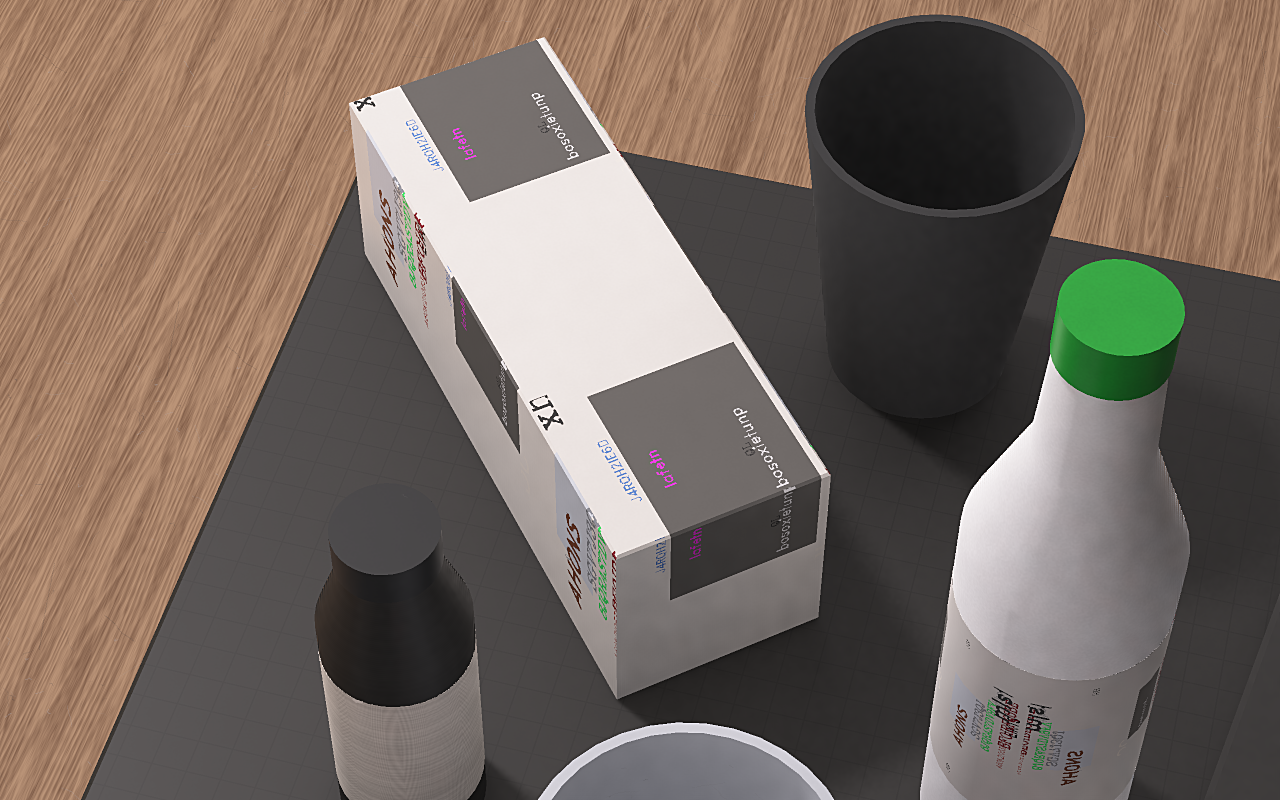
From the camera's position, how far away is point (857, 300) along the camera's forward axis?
0.931m

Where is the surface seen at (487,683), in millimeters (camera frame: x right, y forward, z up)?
(-47, 909, -87)

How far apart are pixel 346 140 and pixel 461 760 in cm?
116.5

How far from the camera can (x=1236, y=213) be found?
1933 millimetres

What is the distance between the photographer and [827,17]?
204.4 centimetres

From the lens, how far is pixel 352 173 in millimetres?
1953

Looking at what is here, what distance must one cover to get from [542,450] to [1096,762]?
18.9 centimetres

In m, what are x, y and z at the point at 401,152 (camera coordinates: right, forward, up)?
(-0.076, 0.944, 0.079)

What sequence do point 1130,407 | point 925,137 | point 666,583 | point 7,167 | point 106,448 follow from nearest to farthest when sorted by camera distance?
point 1130,407 → point 666,583 → point 925,137 → point 106,448 → point 7,167

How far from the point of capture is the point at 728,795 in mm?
789

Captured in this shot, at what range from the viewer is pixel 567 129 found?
37.41 inches

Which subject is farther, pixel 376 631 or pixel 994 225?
pixel 994 225

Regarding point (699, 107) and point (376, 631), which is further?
point (699, 107)

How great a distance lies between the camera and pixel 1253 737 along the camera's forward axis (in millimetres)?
886

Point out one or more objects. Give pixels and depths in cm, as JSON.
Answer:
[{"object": "bottle", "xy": [399, 654], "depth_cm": 79.7}]

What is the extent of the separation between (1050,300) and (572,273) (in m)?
0.185

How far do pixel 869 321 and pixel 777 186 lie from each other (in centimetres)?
11.5

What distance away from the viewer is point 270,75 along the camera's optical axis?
200.8 cm
